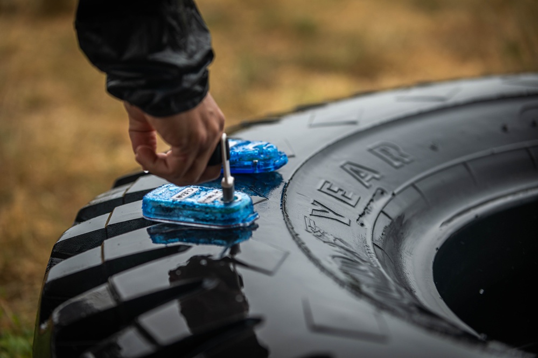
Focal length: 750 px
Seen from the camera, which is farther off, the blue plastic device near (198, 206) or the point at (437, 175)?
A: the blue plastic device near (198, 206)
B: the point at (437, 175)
B: the point at (437, 175)
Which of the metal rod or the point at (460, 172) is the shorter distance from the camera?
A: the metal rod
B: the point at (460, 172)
A: the metal rod
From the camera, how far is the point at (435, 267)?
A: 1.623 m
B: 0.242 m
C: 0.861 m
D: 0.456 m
C: 0.861 m
